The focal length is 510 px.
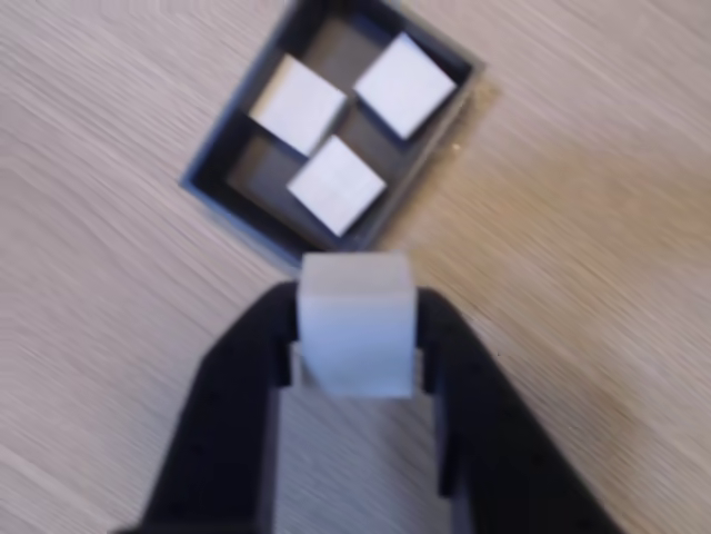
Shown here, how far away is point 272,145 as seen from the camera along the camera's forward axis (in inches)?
5.95

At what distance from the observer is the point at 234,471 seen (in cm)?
7.0

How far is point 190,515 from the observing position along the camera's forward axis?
62 mm

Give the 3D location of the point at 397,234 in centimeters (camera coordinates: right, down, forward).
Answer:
(1.6, -0.6, 15.4)

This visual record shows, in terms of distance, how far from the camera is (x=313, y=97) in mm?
136

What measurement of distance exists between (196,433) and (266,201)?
3.52 inches

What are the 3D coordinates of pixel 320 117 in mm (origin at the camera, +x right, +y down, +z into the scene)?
(-7, -37, 137)

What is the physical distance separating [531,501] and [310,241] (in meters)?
0.10

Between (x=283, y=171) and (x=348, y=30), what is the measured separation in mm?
49

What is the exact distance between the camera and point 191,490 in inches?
2.61

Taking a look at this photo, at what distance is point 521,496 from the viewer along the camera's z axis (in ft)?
0.21

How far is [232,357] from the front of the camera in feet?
0.31

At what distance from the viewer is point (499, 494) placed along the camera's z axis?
0.216 feet

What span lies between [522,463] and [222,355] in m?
0.06
